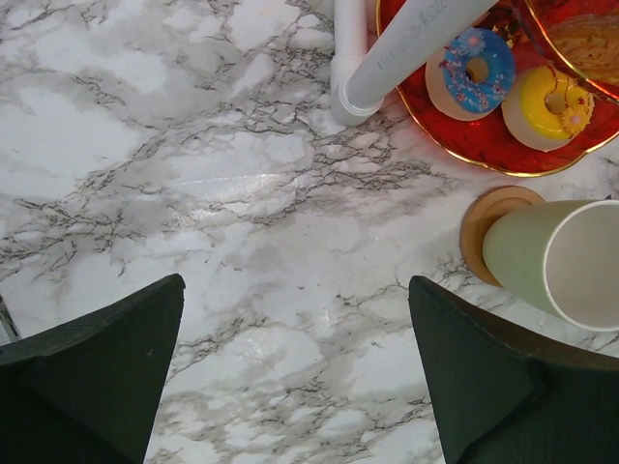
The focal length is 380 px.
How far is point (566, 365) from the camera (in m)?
0.06
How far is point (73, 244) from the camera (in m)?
0.29
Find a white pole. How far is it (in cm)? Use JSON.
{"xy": [424, 24], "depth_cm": 14.7}
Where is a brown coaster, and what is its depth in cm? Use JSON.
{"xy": [501, 200], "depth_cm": 32.9}
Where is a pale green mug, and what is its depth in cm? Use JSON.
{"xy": [557, 270], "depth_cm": 30.4}
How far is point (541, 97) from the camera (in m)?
0.30
